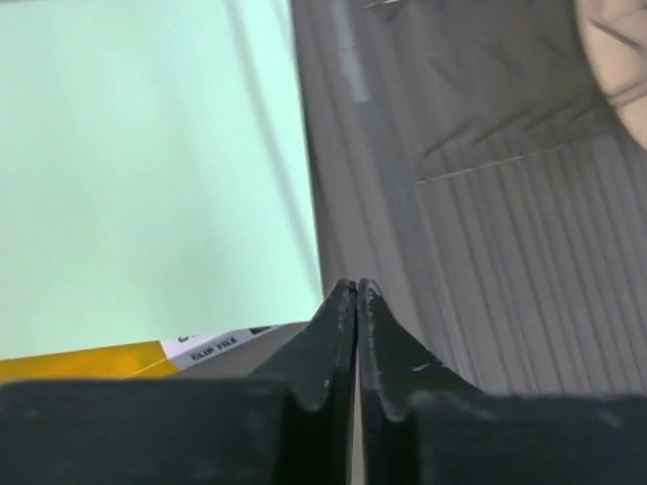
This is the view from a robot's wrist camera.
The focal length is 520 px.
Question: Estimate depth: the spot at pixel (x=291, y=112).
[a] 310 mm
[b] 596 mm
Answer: a

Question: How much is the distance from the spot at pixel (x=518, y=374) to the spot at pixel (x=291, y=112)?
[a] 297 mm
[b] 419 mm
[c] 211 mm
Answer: c

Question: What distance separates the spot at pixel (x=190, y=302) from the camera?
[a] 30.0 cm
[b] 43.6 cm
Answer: a

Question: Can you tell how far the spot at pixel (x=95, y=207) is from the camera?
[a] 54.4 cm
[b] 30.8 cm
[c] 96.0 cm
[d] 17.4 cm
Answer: b

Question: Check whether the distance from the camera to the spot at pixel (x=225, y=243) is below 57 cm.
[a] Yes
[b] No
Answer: a

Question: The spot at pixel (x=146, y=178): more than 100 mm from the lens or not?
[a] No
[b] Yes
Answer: b

